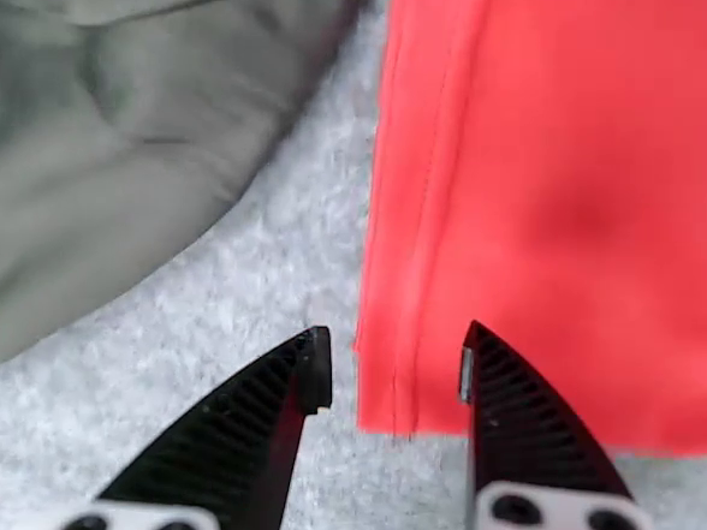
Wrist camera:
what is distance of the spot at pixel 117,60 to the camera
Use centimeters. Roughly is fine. roughly 13 centimeters
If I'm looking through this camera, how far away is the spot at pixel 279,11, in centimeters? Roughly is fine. roughly 13 centimeters
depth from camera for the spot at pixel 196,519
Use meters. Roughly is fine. roughly 0.07 meters
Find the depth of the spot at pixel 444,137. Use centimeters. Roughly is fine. roughly 14 centimeters
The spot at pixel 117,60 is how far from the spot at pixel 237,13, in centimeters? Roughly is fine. roughly 3 centimeters
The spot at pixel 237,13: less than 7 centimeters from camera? no
